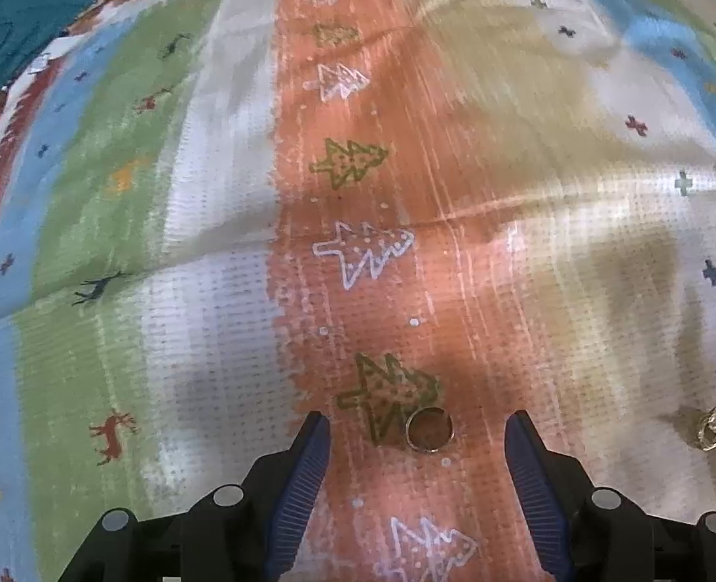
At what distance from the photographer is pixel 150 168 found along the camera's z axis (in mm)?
222

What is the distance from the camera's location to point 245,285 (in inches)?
6.84

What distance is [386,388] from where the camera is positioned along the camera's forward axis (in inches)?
6.30

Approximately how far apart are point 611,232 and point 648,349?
6.3 cm

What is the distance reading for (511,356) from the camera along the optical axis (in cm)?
16.1

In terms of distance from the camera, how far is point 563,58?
23.3 cm

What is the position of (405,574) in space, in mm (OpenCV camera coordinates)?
(15, 109, 128)

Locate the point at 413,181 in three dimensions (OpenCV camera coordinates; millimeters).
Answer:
(27, -56, 199)

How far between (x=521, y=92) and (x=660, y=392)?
195mm

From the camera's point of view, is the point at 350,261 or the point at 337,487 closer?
the point at 337,487

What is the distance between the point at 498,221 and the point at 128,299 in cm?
18.0

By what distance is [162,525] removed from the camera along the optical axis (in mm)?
72

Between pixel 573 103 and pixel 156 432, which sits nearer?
pixel 156 432

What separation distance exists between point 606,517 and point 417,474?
0.094 m

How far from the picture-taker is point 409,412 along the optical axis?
15.5 cm

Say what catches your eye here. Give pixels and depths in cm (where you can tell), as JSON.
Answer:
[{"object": "striped cloth", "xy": [213, 219], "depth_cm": 20.2}, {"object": "plain gold band ring", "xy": [428, 430]}, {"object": "ornate gold ring", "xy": [706, 428]}]

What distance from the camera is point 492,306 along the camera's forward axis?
169 mm

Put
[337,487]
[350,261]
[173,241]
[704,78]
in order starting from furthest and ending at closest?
[704,78], [173,241], [350,261], [337,487]
